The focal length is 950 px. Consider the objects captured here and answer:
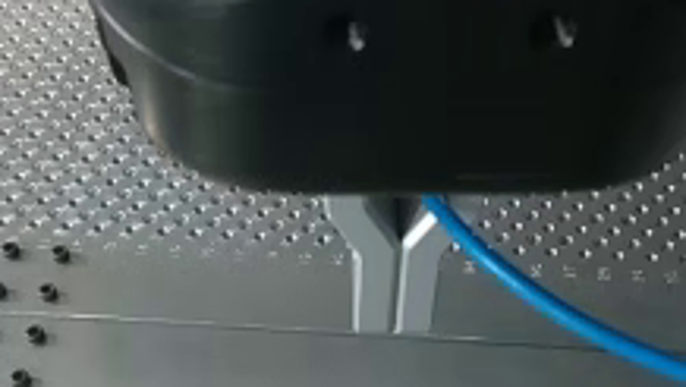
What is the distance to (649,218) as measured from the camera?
0.608 m

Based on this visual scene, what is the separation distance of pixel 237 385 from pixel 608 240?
248 mm

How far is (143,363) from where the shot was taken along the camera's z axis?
1.703 feet

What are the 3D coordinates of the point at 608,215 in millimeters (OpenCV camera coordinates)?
(168, 14, 610)

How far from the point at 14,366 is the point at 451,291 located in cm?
25.2

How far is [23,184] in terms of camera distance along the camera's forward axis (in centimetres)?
61.4

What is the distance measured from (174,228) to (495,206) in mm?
203

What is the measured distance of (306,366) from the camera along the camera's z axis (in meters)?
0.522

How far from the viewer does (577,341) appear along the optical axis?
0.540 meters

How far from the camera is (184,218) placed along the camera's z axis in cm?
59.7

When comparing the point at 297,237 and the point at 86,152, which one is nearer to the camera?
the point at 297,237

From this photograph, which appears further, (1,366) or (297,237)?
(297,237)

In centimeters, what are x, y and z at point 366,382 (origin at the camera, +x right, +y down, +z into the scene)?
(1.3, 10.3, 51.5)

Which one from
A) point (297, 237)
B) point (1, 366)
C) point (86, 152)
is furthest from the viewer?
point (86, 152)

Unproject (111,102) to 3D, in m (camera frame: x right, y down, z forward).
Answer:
(-0.161, -0.063, 0.670)

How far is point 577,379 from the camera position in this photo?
20.56 inches

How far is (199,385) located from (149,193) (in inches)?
5.97

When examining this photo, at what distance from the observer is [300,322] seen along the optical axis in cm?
54.2

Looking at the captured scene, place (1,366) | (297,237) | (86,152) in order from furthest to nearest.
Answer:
(86,152) > (297,237) > (1,366)

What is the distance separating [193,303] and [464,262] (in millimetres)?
164

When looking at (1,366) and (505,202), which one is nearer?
(1,366)

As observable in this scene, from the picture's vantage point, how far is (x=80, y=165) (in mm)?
626

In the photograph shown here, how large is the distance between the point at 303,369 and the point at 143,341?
9.2cm
